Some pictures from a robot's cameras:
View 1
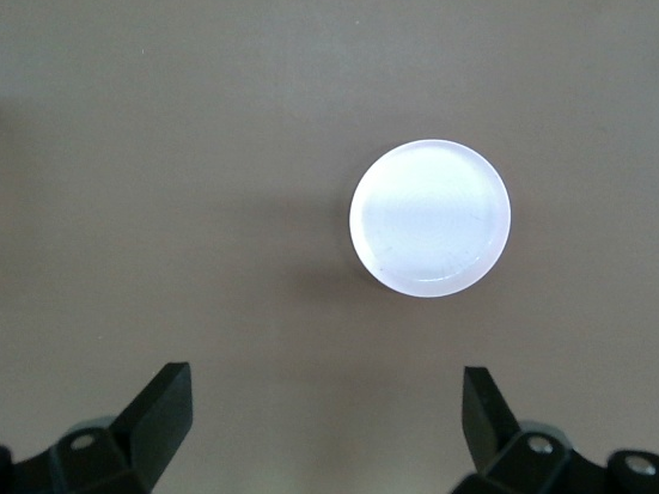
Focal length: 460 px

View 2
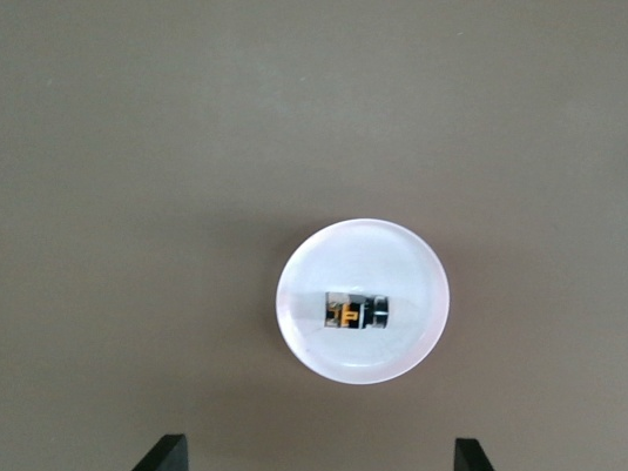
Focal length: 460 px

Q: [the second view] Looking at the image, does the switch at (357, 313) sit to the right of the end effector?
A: Yes.
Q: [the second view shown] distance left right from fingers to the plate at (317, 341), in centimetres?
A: The off-center distance of the plate at (317, 341) from the gripper centerline is 2.8 centimetres to the left.
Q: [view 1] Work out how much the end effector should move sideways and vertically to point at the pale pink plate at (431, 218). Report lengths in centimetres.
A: In its own frame, the gripper should go toward the pale pink plate at (431, 218) by 9.5 centimetres to the right and 0.5 centimetres up.
